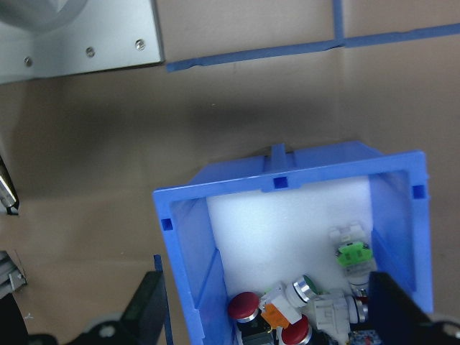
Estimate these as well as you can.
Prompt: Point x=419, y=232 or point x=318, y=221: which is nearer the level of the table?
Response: Point x=318, y=221

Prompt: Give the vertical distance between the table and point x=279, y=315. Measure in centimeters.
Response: 5.8 cm

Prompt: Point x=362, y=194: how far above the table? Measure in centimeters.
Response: 2.8 cm

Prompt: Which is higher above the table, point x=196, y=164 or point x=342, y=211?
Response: Point x=342, y=211

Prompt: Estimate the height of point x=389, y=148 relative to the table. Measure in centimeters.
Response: 0.0 cm

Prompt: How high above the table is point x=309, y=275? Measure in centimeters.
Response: 3.0 cm

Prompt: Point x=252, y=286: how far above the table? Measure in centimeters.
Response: 3.0 cm

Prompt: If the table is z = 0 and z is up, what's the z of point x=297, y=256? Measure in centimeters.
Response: 2.9 cm

